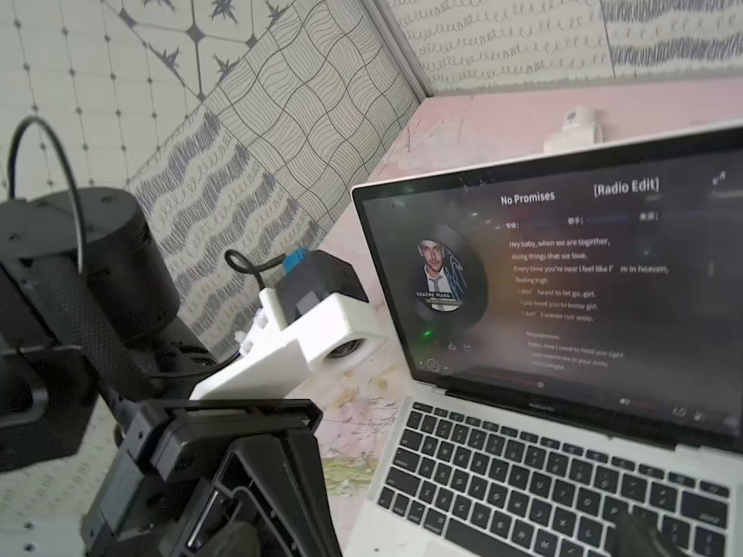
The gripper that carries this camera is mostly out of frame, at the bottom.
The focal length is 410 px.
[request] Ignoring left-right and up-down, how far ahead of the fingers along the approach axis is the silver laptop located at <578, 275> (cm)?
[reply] 20 centimetres.
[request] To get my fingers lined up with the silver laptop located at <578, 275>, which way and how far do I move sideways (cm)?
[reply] Right: 10 centimetres.
